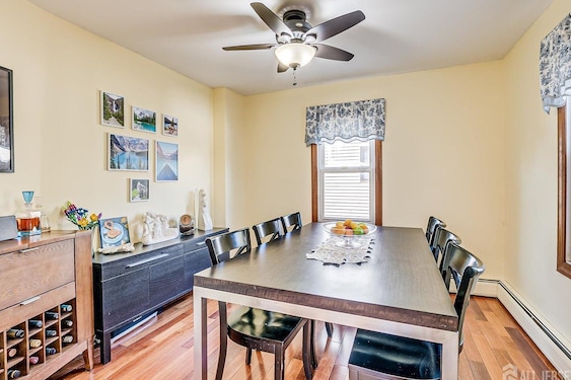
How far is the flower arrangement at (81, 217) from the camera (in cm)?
221.9
